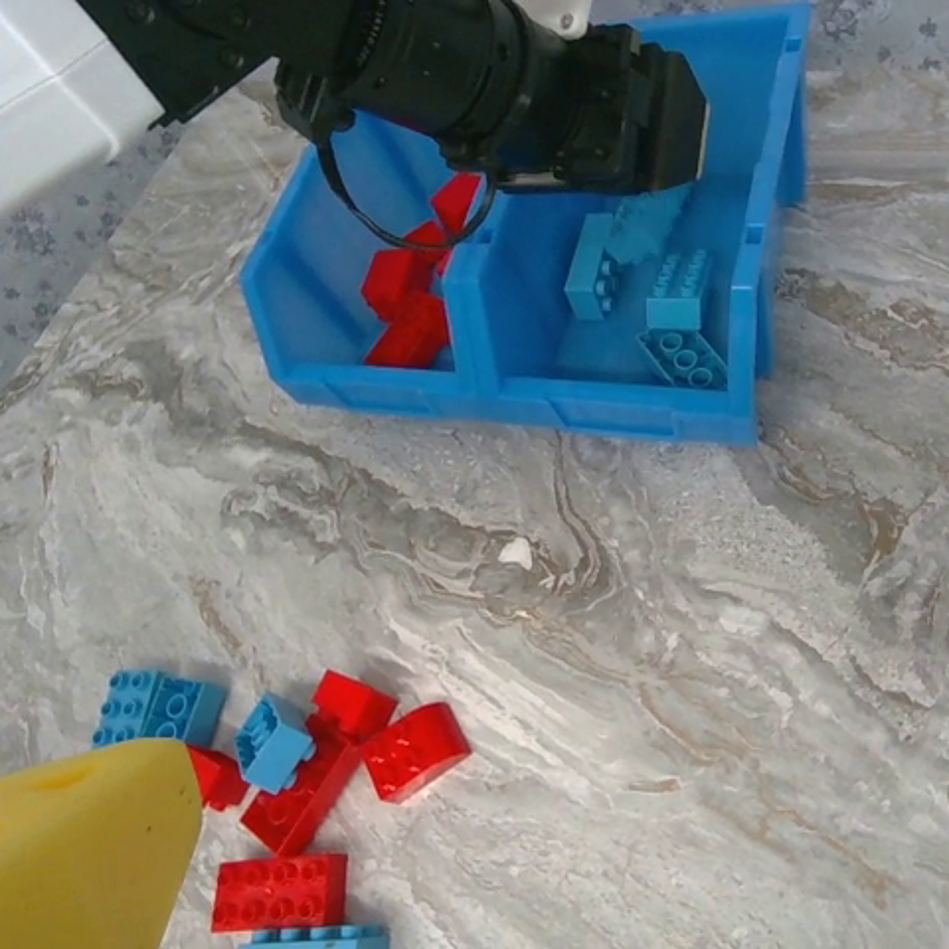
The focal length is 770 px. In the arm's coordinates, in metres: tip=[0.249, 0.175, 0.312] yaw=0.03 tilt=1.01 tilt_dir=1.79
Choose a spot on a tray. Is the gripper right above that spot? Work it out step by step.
Tray: at (524, 406)
Spot straight below the gripper: (768, 883)
Offset right in the image ≈ -0.096 m
Offset up in the image ≈ 0.239 m
Image right, in the arm's axes = (cos(yaw), sin(yaw)) = (cos(0.03), sin(0.03)) = (1.000, 0.030)
Image up, in the arm's axes = (-sin(yaw), cos(yaw)) = (-0.030, 1.000)
Move = offset right * image right + offset up * image up = -0.096 * (1.000, 0.030) + 0.239 * (-0.030, 1.000) = (-0.103, 0.236) m
Target = tip + move = (0.249, 0.175) + (-0.103, 0.236) = (0.146, 0.411) m
Distance to move = sqrt((-0.103)^2 + 0.236^2) = 0.257 m
Lined up (within 0.02 m)? 0.257 >= 0.02, so no
